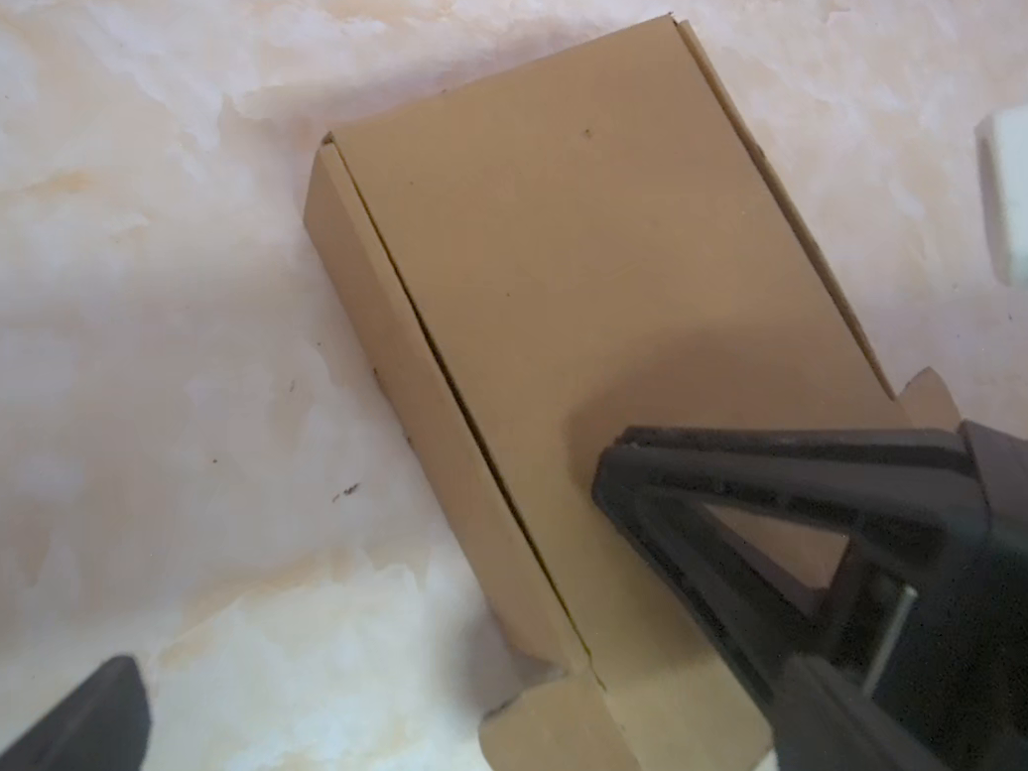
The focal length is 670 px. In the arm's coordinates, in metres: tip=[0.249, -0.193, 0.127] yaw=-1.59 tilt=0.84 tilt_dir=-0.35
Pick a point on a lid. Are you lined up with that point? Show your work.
Lid: at (583, 298)
Spot straight below the gripper: (315, 623)
Offset right in the image ≈ 0.068 m
Offset up in the image ≈ 0.087 m
Image right, in the arm's axes = (cos(yaw), sin(yaw)) = (cos(-1.59), sin(-1.59)) = (-0.019, -1.000)
Image up, in the arm's axes = (-sin(yaw), cos(yaw)) = (1.000, -0.019)
Move = offset right × image right + offset up × image up = 0.068 × (-0.019, -1.000) + 0.087 × (1.000, -0.019) = (0.086, -0.070) m
New position = tip + move = (0.249, -0.193) + (0.086, -0.070) = (0.335, -0.263) m
Length of the move = √(0.086² + (-0.070)²) = 0.111 m
Lined up (within 0.02 m)? 0.111 ≥ 0.02, so no
